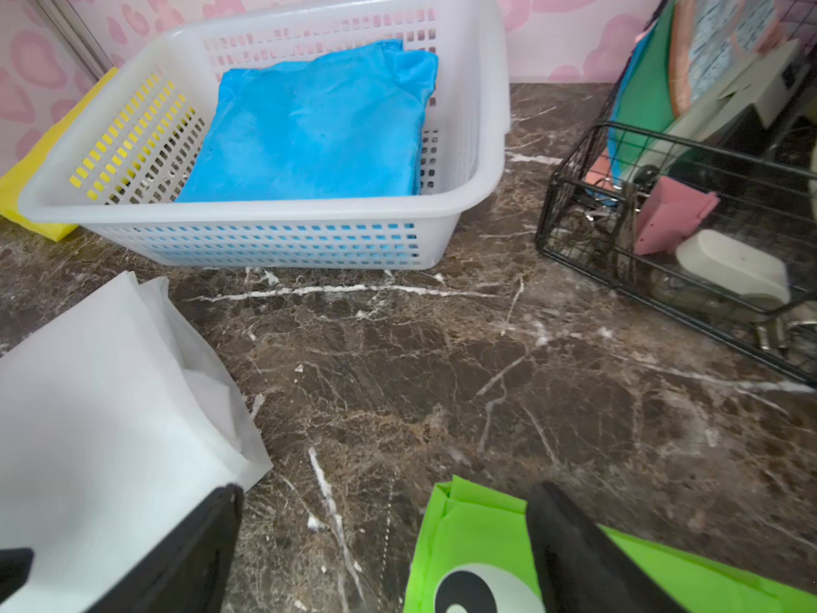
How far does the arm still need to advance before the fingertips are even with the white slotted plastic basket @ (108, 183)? roughly 25.7 cm
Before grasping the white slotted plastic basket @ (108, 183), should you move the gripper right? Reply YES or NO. NO
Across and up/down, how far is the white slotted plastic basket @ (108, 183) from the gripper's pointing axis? left by 24.1 cm; up by 4.4 cm
